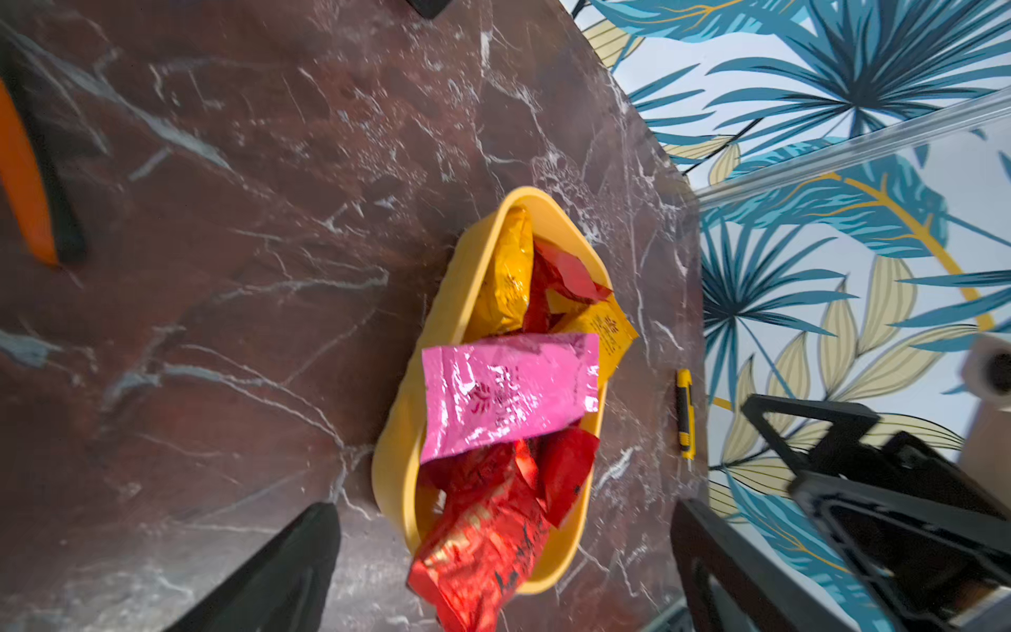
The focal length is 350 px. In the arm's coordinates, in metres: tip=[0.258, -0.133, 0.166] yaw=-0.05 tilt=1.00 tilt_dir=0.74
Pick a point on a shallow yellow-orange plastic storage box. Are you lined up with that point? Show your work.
Shallow yellow-orange plastic storage box: at (405, 501)
Spot straight below the gripper: (302, 445)
Error right in the picture ~ 0.025 m
Error up in the picture ~ -0.019 m
Picture right, in the arm's axes = (cos(yaw), sin(yaw)) = (cos(-0.05), sin(-0.05)) = (0.999, -0.050)
Picture up, in the arm's axes = (-sin(yaw), cos(yaw)) = (0.050, 0.999)
Move = error right * picture right + error up * picture up = 0.025 * (0.999, -0.050) + (-0.019) * (0.050, 0.999) = (0.024, -0.020) m
New position = tip + move = (0.258, -0.133) + (0.024, -0.020) = (0.282, -0.153) m
Length of the move = sqrt(0.024**2 + (-0.020)**2) = 0.031 m
Lined up (within 0.02 m)? 0.031 >= 0.02, so no
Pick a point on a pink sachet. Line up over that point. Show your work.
Pink sachet: at (511, 387)
Spot straight below the gripper: (302, 445)
Error right in the picture ~ 0.068 m
Error up in the picture ~ 0.030 m
Picture right, in the arm's axes = (cos(yaw), sin(yaw)) = (cos(-0.05), sin(-0.05)) = (0.999, -0.050)
Picture up, in the arm's axes = (-sin(yaw), cos(yaw)) = (0.050, 0.999)
Move = error right * picture right + error up * picture up = 0.068 * (0.999, -0.050) + 0.030 * (0.050, 0.999) = (0.069, 0.027) m
New position = tip + move = (0.258, -0.133) + (0.069, 0.027) = (0.327, -0.106) m
Length of the move = sqrt(0.069**2 + 0.027**2) = 0.074 m
Lined up before moving (within 0.02 m)? 0.074 >= 0.02, so no
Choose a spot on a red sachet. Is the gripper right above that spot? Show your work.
Red sachet: at (566, 448)
Spot straight below the gripper: (302, 445)
Error right in the picture ~ 0.118 m
Error up in the picture ~ -0.005 m
Picture right, in the arm's axes = (cos(yaw), sin(yaw)) = (cos(-0.05), sin(-0.05)) = (0.999, -0.050)
Picture up, in the arm's axes = (-sin(yaw), cos(yaw)) = (0.050, 0.999)
Move = error right * picture right + error up * picture up = 0.118 * (0.999, -0.050) + (-0.005) * (0.050, 0.999) = (0.118, -0.011) m
New position = tip + move = (0.258, -0.133) + (0.118, -0.011) = (0.376, -0.144) m
Length of the move = sqrt(0.118**2 + (-0.011)**2) = 0.119 m
Lined up (within 0.02 m)? 0.119 >= 0.02, so no
